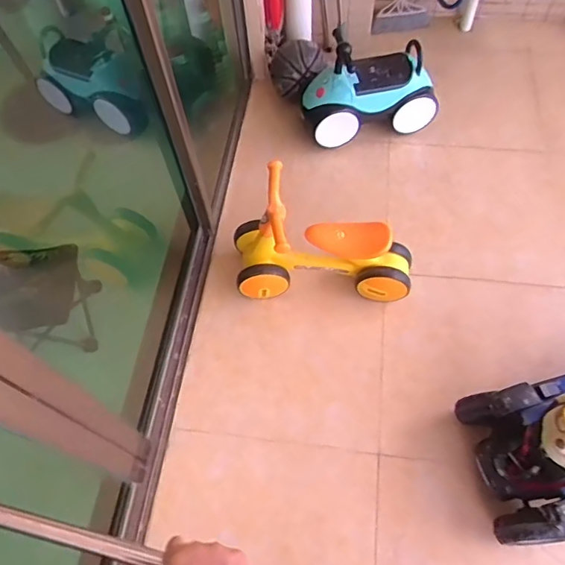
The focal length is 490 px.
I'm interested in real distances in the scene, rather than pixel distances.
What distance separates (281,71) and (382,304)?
924 millimetres

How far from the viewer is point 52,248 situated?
1386 mm

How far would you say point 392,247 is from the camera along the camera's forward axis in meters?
1.382

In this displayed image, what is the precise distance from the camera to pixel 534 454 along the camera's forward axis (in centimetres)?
113.5

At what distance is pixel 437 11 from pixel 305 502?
1.830 m

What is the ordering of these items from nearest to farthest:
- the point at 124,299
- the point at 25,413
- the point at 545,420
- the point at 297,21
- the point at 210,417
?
1. the point at 25,413
2. the point at 545,420
3. the point at 210,417
4. the point at 124,299
5. the point at 297,21

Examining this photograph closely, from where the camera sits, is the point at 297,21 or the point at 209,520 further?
the point at 297,21

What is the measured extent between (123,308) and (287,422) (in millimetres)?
601

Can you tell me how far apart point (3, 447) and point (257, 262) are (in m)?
0.780

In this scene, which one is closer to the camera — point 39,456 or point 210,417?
point 39,456

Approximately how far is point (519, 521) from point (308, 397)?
57.2cm

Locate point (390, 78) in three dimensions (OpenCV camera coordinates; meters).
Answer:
(0.341, -0.641, 1.545)

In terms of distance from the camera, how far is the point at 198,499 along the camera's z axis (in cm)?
127.3

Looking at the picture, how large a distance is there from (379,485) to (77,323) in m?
0.949

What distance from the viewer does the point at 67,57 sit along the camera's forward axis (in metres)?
1.699

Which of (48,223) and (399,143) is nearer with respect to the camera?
(48,223)

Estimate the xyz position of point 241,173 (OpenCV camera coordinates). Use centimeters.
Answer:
(-15.1, -39.9, 179.6)

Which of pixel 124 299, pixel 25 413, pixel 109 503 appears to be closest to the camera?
pixel 25 413

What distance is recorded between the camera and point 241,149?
1.814m

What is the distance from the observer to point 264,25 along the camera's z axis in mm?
1791

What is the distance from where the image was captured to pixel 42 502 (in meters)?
1.121

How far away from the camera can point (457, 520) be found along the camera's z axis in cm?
125.0

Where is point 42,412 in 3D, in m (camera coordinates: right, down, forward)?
(-0.403, 0.219, 0.828)
